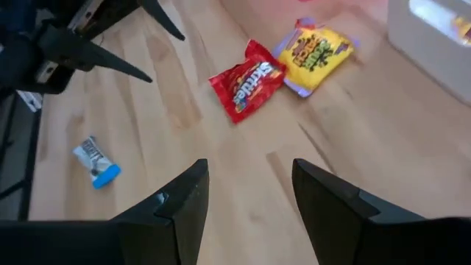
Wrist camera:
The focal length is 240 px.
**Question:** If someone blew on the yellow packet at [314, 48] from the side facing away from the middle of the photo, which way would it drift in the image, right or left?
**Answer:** Left.

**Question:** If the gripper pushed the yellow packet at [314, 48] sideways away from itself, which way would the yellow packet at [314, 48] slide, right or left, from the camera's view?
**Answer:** Right.

